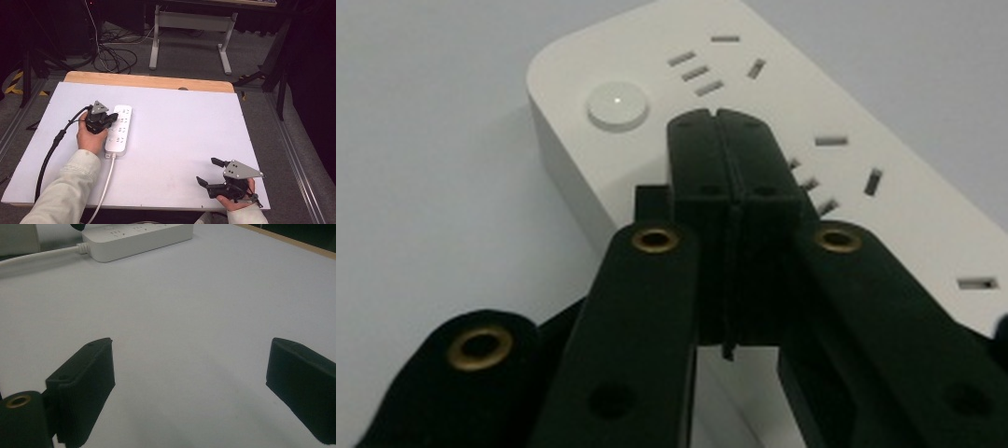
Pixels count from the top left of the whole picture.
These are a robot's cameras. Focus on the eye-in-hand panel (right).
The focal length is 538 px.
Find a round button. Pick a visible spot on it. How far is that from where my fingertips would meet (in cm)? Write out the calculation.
Where the fingertips would meet: pixel (722, 193), depth ≈ 11.2 cm
Round button: pixel (616, 107), depth ≈ 12.9 cm
Ahead = object depth - fingertip depth = 12.9 - 11.2 = 1.7 cm
Right of the fingertips ≈ -2.4 cm
Down from the fingertips ≈ -2.0 cm
Total distance = sqrt(ahead^2 + right^2 + down^2) = sqrt(1.7^2 + (-2.4)^2 + (-2.0)^2) = 3.6 cm
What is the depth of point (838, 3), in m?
0.210
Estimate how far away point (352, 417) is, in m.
0.120
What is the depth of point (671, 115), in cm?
13.1
